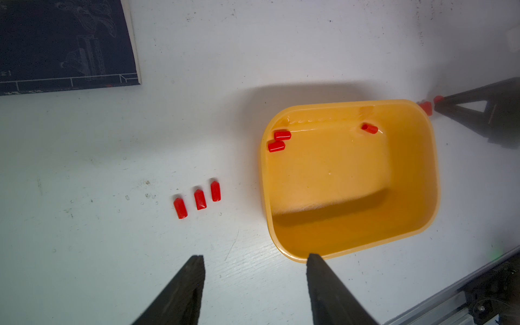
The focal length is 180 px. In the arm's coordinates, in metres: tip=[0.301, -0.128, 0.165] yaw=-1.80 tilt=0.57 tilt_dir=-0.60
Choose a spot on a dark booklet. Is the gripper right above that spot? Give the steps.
Dark booklet: at (67, 44)
Spot straight below the gripper: (231, 206)
Offset right in the image ≈ -0.182 m
Offset up in the image ≈ 0.175 m
Image right, in the arm's axes = (cos(yaw), sin(yaw)) = (cos(-1.80), sin(-1.80)) = (-0.227, -0.974)
Image up, in the arm's axes = (-sin(yaw), cos(yaw)) = (0.974, -0.227)
Move = offset right × image right + offset up × image up = -0.182 × (-0.227, -0.974) + 0.175 × (0.974, -0.227) = (0.212, 0.138) m
Target = tip + move = (0.301, -0.128) + (0.212, 0.138) = (0.513, 0.010) m
Distance to move = √(0.212² + 0.138²) = 0.253 m
Lined up (within 0.02 m)? 0.253 ≥ 0.02, so no
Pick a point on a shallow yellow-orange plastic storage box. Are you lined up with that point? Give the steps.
Shallow yellow-orange plastic storage box: at (351, 191)
Spot straight below the gripper: (231, 206)
Offset right in the image ≈ 0.186 m
Offset up in the image ≈ 0.016 m
Image right, in the arm's axes = (cos(yaw), sin(yaw)) = (cos(-1.80), sin(-1.80)) = (-0.227, -0.974)
Image up, in the arm's axes = (-sin(yaw), cos(yaw)) = (0.974, -0.227)
Move = offset right × image right + offset up × image up = 0.186 × (-0.227, -0.974) + 0.016 × (0.974, -0.227) = (-0.027, -0.185) m
Target = tip + move = (0.301, -0.128) + (-0.027, -0.185) = (0.274, -0.313) m
Distance to move = √((-0.027)² + (-0.185)²) = 0.187 m
Lined up (within 0.02 m)? 0.187 ≥ 0.02, so no
